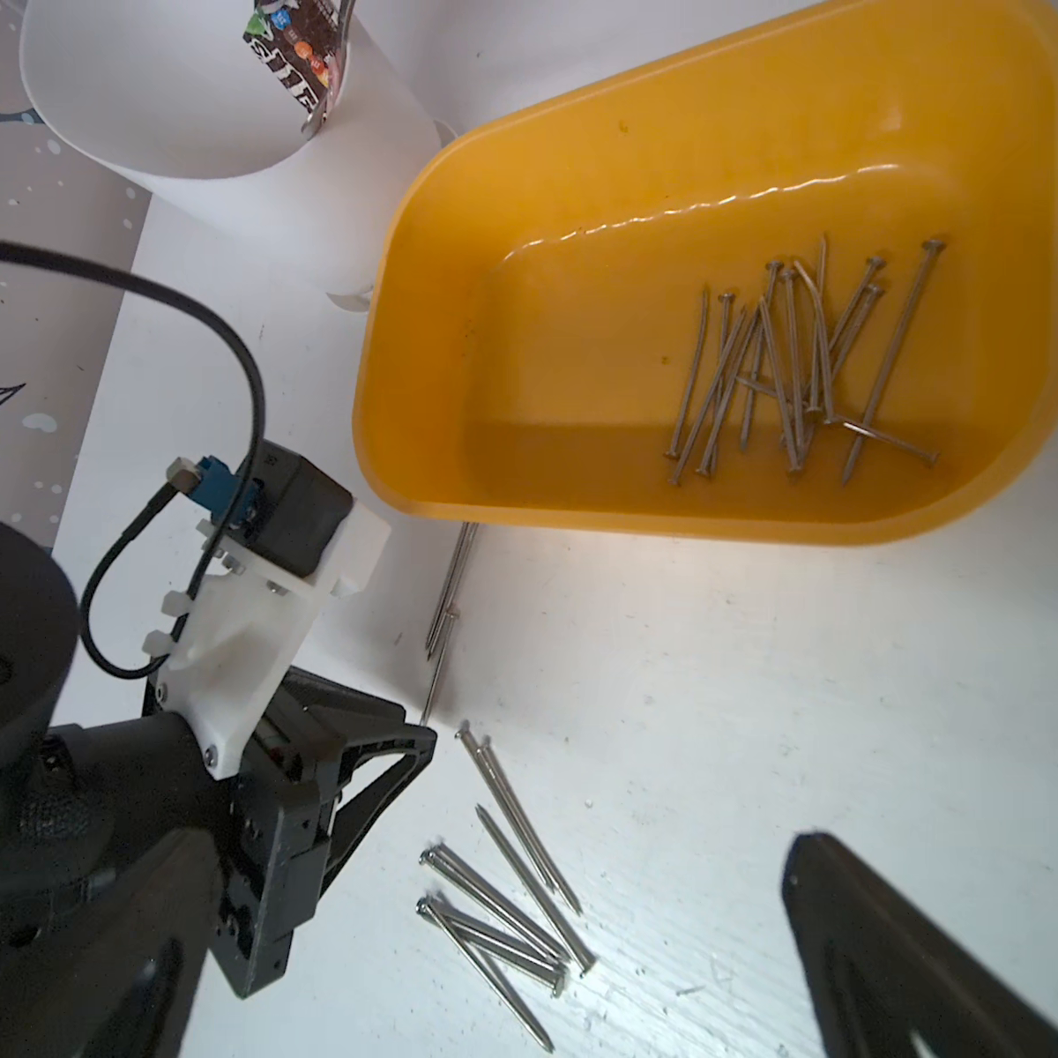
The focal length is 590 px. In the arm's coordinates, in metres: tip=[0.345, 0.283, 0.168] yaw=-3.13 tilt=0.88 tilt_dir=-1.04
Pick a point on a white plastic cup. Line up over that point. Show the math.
White plastic cup: pixel (146, 78)
Going straight down, the gripper lands at: (711, 769)
Offset right in the picture ≈ -0.208 m
Offset up in the picture ≈ 0.290 m
Picture right, in the arm's axes = (cos(yaw), sin(yaw)) = (cos(-3.13), sin(-3.13)) = (-1.000, -0.012)
Picture up, in the arm's axes = (-sin(yaw), cos(yaw)) = (0.012, -1.000)
Move = offset right · picture right + offset up · picture up = -0.208 · (-1.000, -0.012) + 0.290 · (0.012, -1.000) = (0.211, -0.288) m
Target = tip + move = (0.345, 0.283) + (0.211, -0.288) = (0.556, -0.005) m
Distance to move = √(0.211² + (-0.288)²) = 0.357 m
Lined up before moving (within 0.02 m)? 0.357 ≥ 0.02, so no
